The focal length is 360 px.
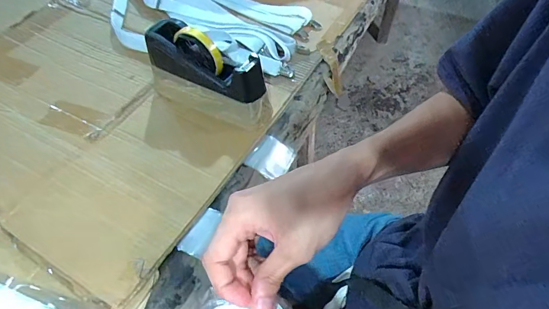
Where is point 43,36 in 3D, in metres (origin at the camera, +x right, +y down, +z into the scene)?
(-0.452, -0.230, 0.700)

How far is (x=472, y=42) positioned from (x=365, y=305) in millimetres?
314

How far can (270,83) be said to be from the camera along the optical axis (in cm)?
60.7

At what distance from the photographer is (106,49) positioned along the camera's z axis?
0.670 meters

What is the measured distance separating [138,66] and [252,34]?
0.210 metres

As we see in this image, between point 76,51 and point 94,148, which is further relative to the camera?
point 76,51

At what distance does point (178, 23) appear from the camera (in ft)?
1.748

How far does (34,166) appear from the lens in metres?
0.504

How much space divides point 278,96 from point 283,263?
15.33 inches

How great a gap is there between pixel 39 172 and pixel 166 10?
1.328 ft

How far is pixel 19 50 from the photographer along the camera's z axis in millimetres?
676

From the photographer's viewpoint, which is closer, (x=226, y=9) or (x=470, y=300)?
(x=470, y=300)

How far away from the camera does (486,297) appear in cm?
23.0

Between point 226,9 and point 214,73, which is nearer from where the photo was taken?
point 214,73

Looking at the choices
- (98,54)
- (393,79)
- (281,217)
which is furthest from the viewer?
(393,79)

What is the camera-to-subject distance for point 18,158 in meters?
0.507

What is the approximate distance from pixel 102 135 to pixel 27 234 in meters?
0.171

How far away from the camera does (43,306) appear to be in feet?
1.304

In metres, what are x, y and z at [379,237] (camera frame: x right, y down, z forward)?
(0.146, 0.116, 0.498)

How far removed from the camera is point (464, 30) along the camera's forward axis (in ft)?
6.857

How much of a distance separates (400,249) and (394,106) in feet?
4.404

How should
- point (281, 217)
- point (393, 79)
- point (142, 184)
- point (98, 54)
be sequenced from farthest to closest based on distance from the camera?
point (393, 79) → point (98, 54) → point (142, 184) → point (281, 217)

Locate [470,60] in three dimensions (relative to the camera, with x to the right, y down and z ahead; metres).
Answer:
(0.180, -0.086, 0.328)
